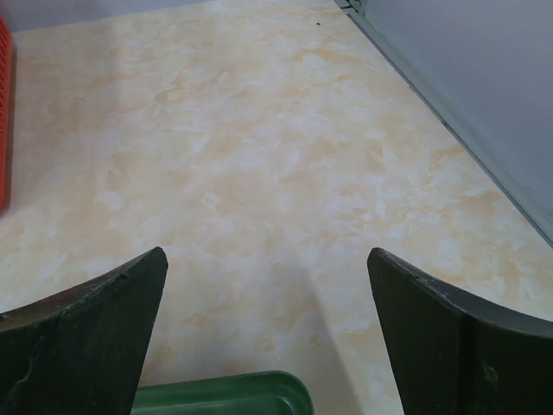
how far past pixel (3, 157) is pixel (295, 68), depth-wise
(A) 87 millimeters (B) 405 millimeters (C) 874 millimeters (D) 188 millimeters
(A) 87 millimeters

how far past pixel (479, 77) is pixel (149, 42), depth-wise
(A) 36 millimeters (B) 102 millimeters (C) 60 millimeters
(C) 60 millimeters

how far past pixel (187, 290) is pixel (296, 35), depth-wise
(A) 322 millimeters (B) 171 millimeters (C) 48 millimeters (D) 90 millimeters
(B) 171 millimeters

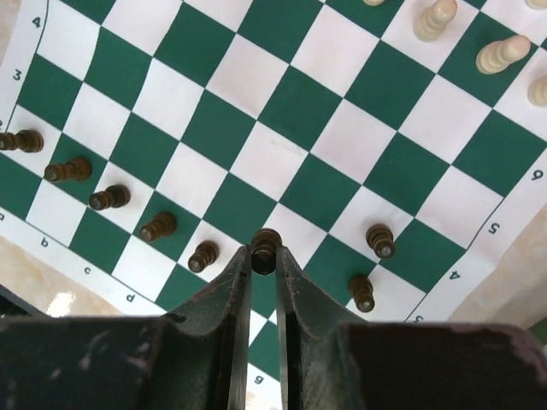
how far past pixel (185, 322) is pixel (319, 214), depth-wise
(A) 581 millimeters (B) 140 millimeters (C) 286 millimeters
(B) 140 millimeters

